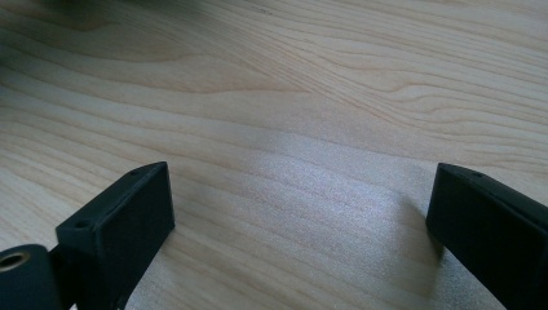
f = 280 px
[request] Which would the camera see as farther away: pixel (341,206) or pixel (101,38)?
[reply] pixel (101,38)
[request] Which would the camera see as farther away: pixel (237,27) or pixel (241,209)?
[reply] pixel (237,27)
[request] Which would the camera see as farther away: pixel (425,229) or pixel (396,109)?
[reply] pixel (396,109)
[request] What is the true 3D distance from pixel (241,209) to pixel (396,109), in cm? A rough figure will do.
[reply] 8 centimetres
